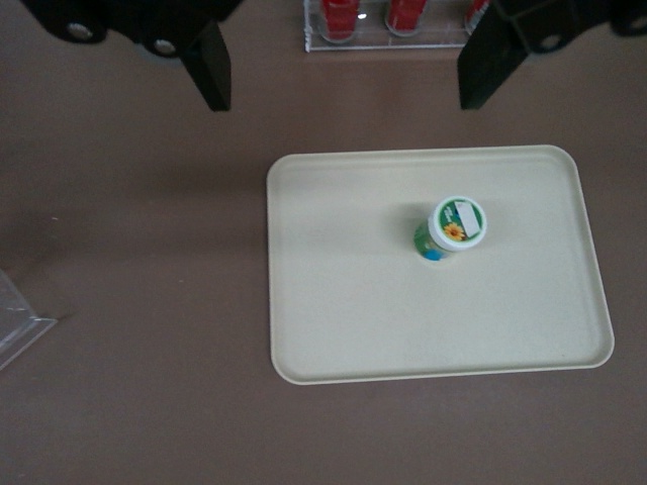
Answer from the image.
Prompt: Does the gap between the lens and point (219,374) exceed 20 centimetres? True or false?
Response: True.

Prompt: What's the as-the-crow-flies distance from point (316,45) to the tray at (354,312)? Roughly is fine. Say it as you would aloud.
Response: Thirty-five centimetres.

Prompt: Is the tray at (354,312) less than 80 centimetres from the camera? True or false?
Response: True.

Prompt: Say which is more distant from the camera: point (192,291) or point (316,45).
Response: Point (316,45).

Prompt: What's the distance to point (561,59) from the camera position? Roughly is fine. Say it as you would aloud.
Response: Fifty-two centimetres.

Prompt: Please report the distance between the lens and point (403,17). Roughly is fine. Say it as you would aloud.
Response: Forty-nine centimetres.

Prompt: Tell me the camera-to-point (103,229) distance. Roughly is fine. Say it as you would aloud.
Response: Forty-five centimetres.

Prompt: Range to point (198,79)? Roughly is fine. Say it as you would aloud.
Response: Eleven centimetres.

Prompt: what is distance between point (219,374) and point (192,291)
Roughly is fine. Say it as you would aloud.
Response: Ten centimetres.

